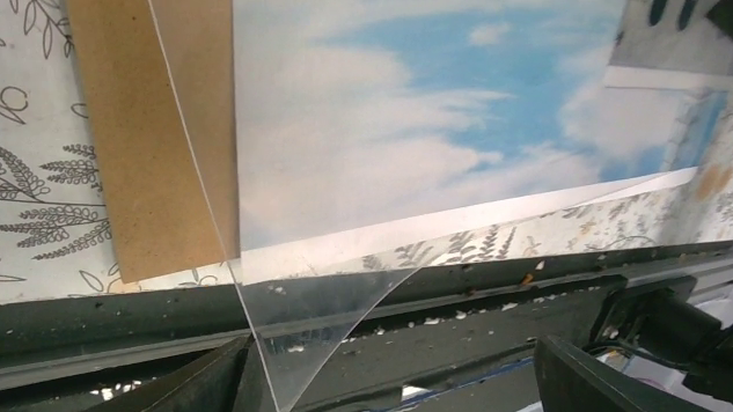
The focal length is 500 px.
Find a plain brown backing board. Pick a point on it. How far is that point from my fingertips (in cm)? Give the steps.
Where the fingertips would meet: pixel (398, 334), depth ~ 14.9 cm
Plain brown backing board: pixel (166, 240), depth ~ 16.8 cm
Ahead = object depth - fingertip depth = 16.8 - 14.9 = 1.9 cm
Right of the fingertips ~ -7.9 cm
Down from the fingertips ~ -2.9 cm
Straight-line distance = sqrt(ahead**2 + right**2 + down**2) = sqrt(1.9**2 + (-7.9)**2 + (-2.9)**2) = 8.6 cm
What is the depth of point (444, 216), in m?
0.25
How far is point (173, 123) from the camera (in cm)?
15.2
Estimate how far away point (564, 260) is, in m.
0.38
